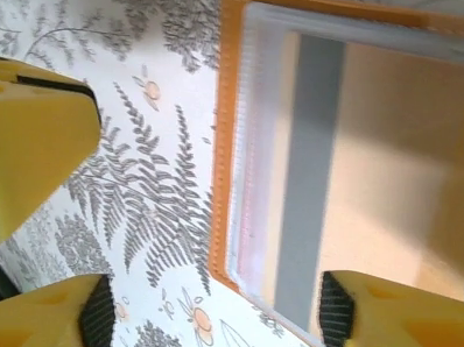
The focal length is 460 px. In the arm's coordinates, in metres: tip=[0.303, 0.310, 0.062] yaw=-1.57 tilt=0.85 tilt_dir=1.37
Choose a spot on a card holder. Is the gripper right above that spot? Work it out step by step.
Card holder: pixel (375, 125)
Spot straight below the gripper: (329, 225)
Offset right in the image ≈ 0.010 m
Offset up in the image ≈ 0.030 m
Image right, in the arm's axes = (cos(yaw), sin(yaw)) = (cos(-1.57), sin(-1.57)) = (0.001, -1.000)
Image up, in the arm's axes = (-sin(yaw), cos(yaw)) = (1.000, 0.001)
Move = offset right × image right + offset up × image up = 0.010 × (0.001, -1.000) + 0.030 × (1.000, 0.001) = (0.030, -0.010) m
Goal = tip + move = (0.303, 0.310) + (0.030, -0.010) = (0.333, 0.300) m
Distance to move = √(0.030² + (-0.010)²) = 0.032 m
Lined up (within 0.02 m)? 0.032 ≥ 0.02, so no
